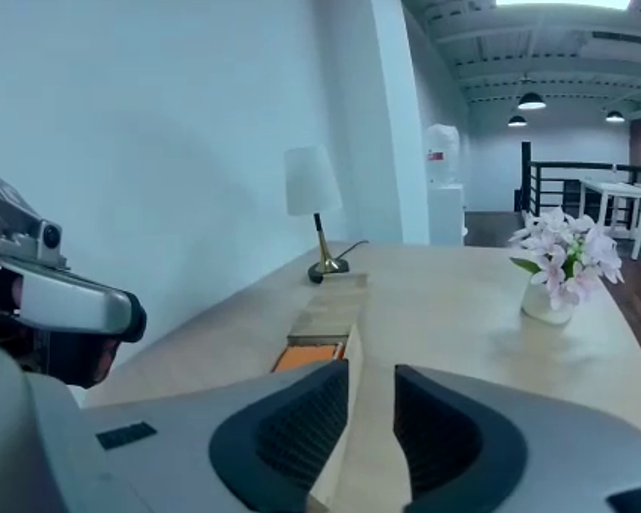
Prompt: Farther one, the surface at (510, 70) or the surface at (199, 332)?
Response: surface at (510, 70)

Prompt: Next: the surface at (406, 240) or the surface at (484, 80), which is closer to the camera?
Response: surface at (406, 240)

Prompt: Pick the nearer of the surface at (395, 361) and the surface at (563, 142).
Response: surface at (395, 361)

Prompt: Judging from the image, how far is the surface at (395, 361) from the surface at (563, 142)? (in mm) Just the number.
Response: 5880

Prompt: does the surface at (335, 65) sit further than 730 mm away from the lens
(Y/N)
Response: Y.

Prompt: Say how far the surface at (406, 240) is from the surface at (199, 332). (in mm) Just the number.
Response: 1024

